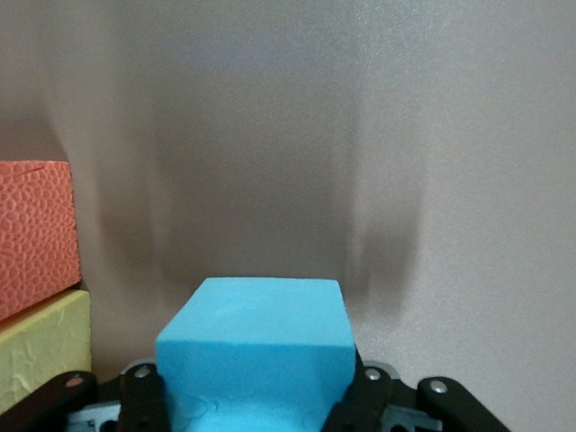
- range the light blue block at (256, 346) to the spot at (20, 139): 15.2 centimeters
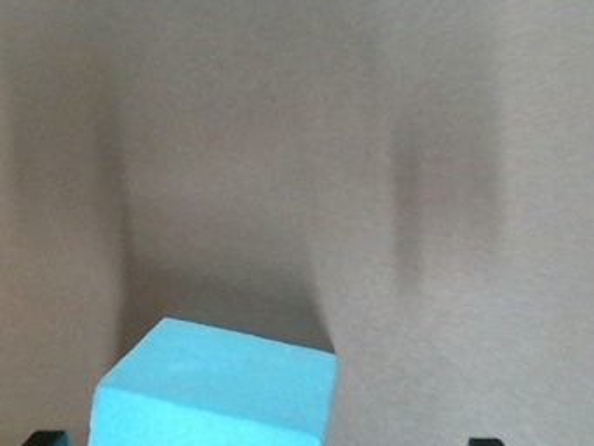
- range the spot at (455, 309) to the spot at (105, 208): 12.2 centimeters
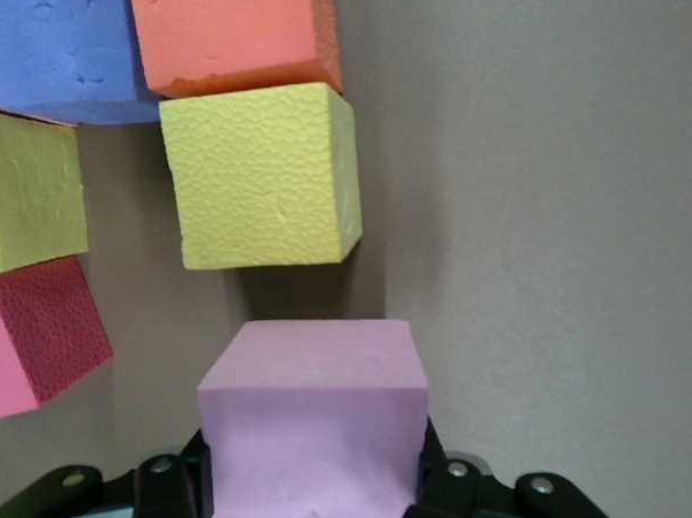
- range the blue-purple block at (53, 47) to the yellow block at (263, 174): 8.9 centimeters
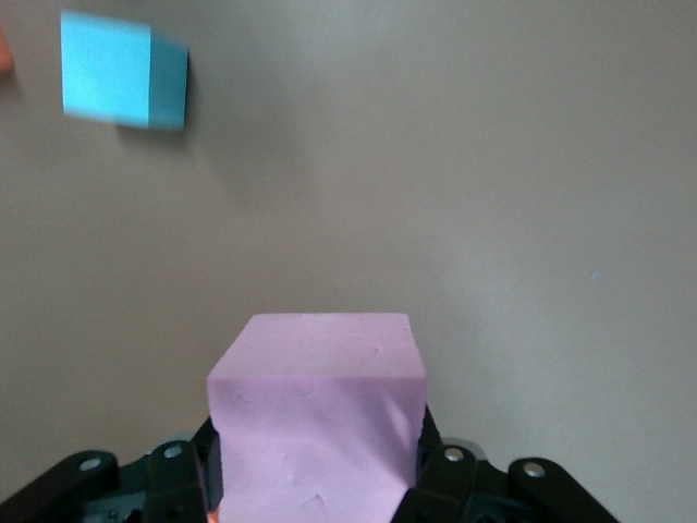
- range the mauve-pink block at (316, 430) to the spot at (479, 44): 31.0 centimeters
